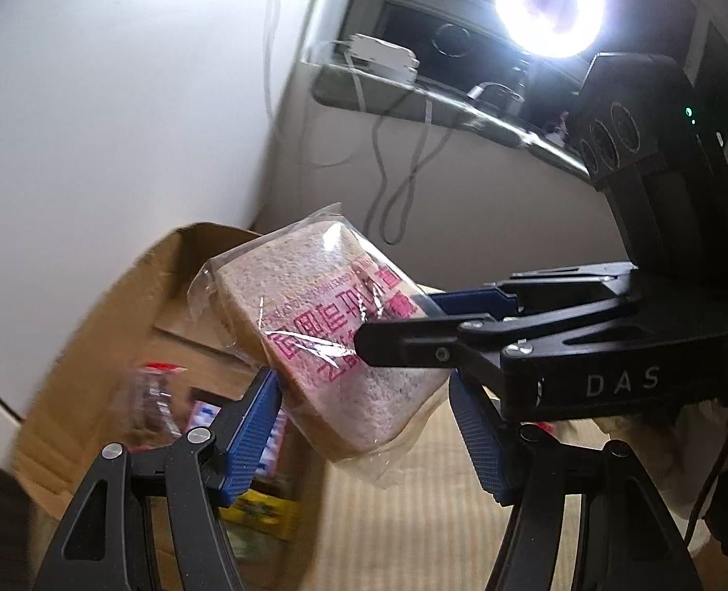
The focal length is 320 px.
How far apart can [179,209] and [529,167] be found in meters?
0.62

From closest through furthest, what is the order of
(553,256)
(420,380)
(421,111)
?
(420,380)
(421,111)
(553,256)

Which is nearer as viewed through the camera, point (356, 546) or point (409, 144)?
point (356, 546)

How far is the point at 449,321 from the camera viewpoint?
0.333ft

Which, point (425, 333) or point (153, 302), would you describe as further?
point (153, 302)

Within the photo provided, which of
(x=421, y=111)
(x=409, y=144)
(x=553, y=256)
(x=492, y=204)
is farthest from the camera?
(x=553, y=256)

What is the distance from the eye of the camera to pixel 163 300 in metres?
0.24

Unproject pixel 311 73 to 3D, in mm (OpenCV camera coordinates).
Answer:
(-98, -409, 482)

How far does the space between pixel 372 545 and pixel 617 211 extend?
235 millimetres

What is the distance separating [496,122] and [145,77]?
0.57 meters

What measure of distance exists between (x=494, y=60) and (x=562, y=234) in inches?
58.93

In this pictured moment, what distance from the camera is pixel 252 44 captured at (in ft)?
0.97

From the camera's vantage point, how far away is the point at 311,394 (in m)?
0.11

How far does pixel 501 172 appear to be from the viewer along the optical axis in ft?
1.87

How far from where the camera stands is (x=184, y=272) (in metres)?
0.27

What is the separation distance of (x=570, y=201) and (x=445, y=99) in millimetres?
361

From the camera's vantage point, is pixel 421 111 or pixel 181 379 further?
pixel 421 111

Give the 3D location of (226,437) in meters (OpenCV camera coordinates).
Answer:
(-0.037, 0.038, 0.074)

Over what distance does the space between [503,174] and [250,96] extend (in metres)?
0.49

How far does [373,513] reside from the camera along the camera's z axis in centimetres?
18.2

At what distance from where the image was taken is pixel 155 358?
213mm

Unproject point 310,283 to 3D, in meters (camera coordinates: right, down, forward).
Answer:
(-0.022, -0.005, 0.133)

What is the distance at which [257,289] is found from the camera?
0.12 meters
